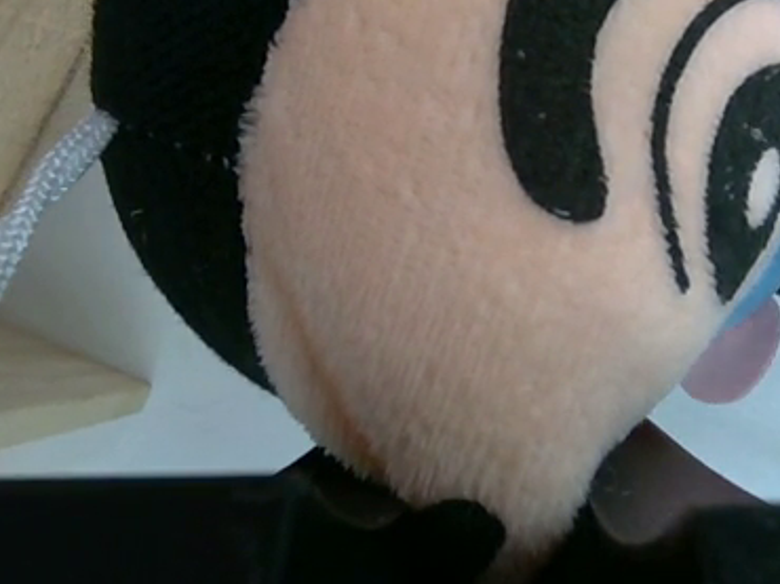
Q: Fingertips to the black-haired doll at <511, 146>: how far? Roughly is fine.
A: 8 centimetres.
